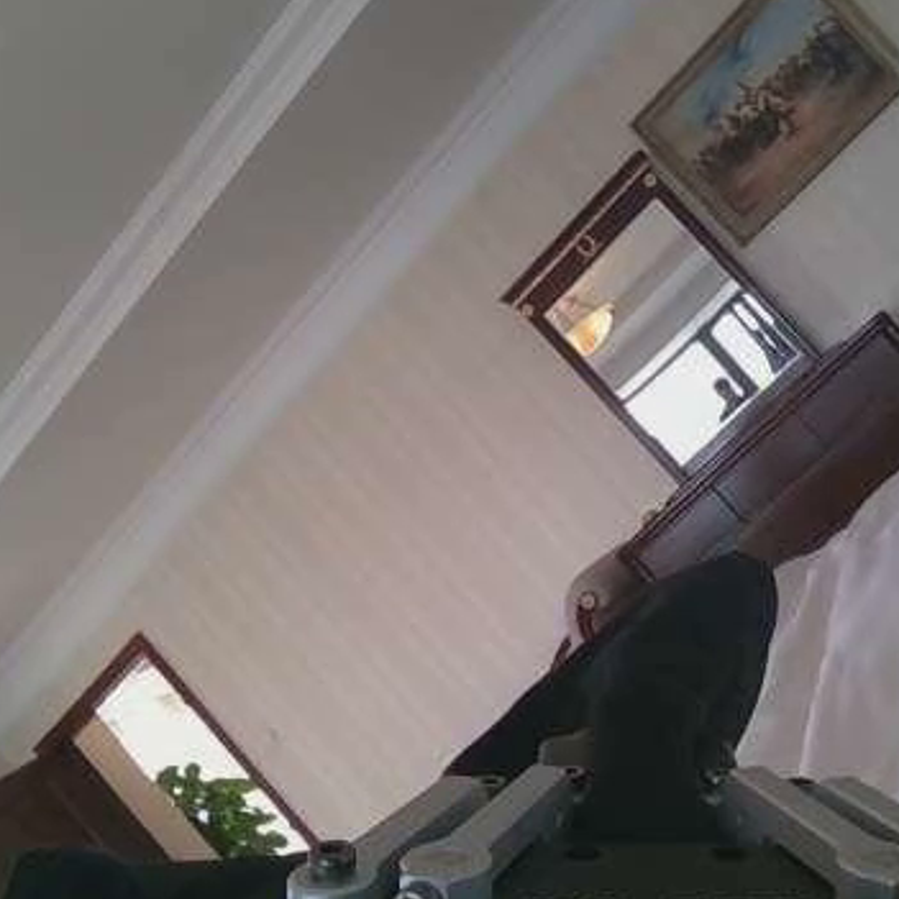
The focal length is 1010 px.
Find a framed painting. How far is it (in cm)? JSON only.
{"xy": [795, 72], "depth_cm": 340.2}
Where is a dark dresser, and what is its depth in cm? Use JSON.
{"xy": [826, 441], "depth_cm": 313.2}
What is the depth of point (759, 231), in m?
3.522
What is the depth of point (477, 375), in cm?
389.4
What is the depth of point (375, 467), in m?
4.075
